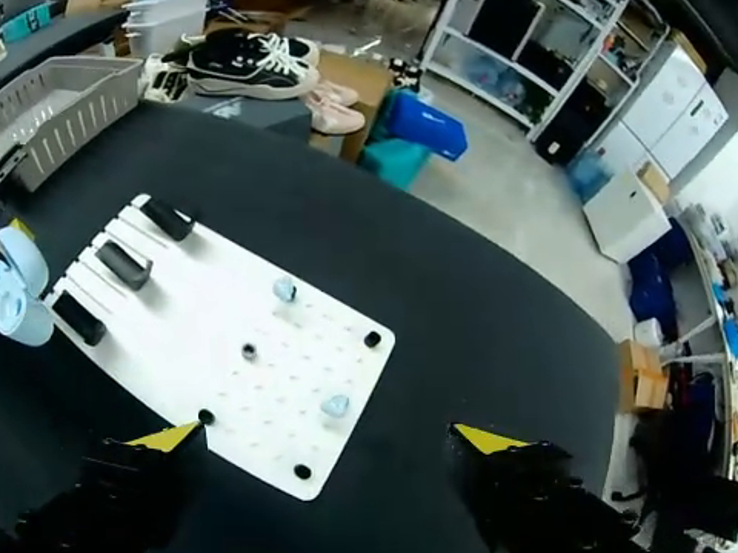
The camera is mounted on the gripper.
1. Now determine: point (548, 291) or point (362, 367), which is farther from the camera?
The farther one is point (548, 291).
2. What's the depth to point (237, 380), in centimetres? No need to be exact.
It's roughly 22 centimetres from the lens.
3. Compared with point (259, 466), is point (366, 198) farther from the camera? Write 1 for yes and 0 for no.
1
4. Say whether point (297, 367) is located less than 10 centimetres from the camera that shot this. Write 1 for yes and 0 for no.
0
